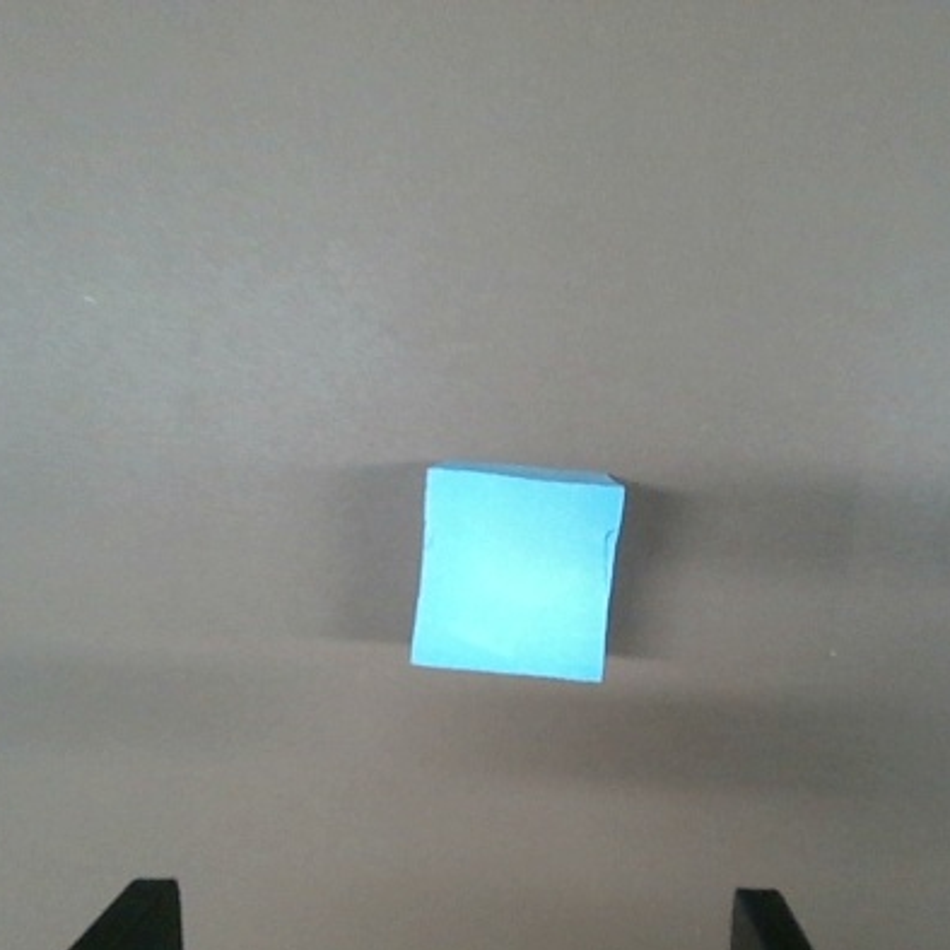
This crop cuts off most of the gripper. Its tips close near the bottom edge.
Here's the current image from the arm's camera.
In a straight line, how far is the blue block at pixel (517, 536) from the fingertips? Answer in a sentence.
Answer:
The straight-line distance between the gripper tips and the blue block at pixel (517, 536) is 143 mm.
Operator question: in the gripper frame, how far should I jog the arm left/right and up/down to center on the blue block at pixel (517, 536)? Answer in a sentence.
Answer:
To center the blue block at pixel (517, 536) on the tool axis, the gripper moves 10 mm right and 67 mm up.
